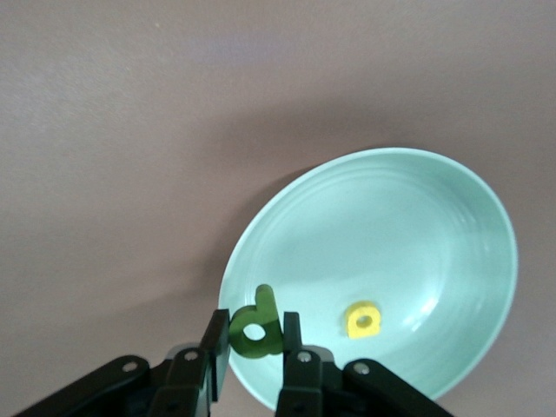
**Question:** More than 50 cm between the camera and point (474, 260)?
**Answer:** No.

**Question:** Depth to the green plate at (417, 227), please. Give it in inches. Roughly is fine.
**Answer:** About 9 in from the camera.

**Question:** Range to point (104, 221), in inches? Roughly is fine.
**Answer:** I'd say 8 in.

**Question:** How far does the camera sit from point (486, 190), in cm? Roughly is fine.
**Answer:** 20 cm or so.

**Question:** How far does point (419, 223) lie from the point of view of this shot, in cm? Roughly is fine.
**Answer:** About 23 cm.

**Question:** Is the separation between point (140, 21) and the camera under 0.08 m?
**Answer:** No.

